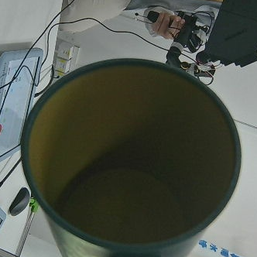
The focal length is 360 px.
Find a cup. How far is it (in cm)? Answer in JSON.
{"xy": [131, 179], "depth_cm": 19.0}
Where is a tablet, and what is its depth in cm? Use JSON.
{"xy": [9, 114], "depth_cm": 89.7}
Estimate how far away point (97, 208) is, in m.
0.183
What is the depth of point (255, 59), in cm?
86.9
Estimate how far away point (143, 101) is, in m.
0.158
